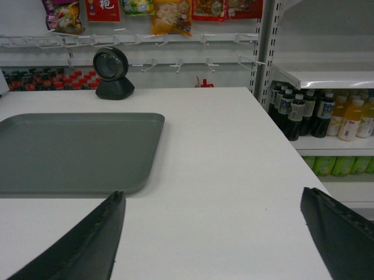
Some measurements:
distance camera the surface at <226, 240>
about 0.263 meters
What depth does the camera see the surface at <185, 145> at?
about 0.447 meters
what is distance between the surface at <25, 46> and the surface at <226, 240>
about 1.306 meters
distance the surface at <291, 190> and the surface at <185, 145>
about 0.201 meters
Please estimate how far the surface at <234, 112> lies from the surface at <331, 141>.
about 0.733 meters
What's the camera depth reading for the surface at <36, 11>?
about 1.032 meters
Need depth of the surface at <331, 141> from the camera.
about 1.084 meters
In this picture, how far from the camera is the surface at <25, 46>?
about 1.102 meters
